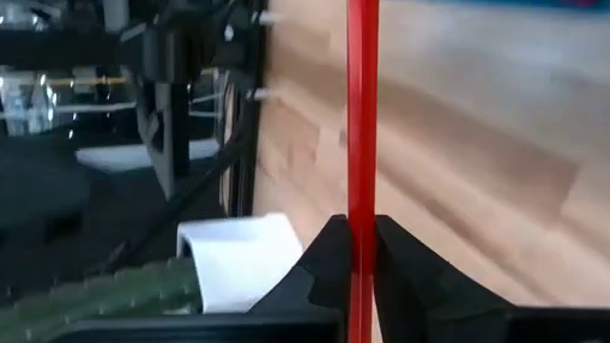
**Question:** What's the z-distance of the spot at (426, 59) from the camera (centimeters)? A rough figure will do. Don't use digits.
**Answer:** thirty centimetres

**Question:** I'd like to know which is nearer the camera: the spot at (555, 156) or the spot at (175, 142).
**Answer:** the spot at (555, 156)

**Question:** What's the depth to the red pencil located at (363, 106) (centimeters)? A rough figure will do. Don't use digits.
**Answer:** nine centimetres

**Question:** For this image, determine the depth of the spot at (505, 30). Report lengths in centimeters. A rough figure will do. Don't use digits.
**Answer:** twenty-three centimetres

**Question:** The spot at (151, 28) and the spot at (536, 11): which one is nearer to the camera?
**Answer:** the spot at (536, 11)

**Question:** how far away is the spot at (344, 296) from the camera in this shot
Report lengths in centimeters. A rough figure will do. Don't use digits.
**Answer:** six centimetres

**Question:** In the actual world, the red pencil located at (363, 106) is how far from the spot at (344, 296) (centimeters)? A rough figure will do. Don't use digits.
**Answer:** four centimetres

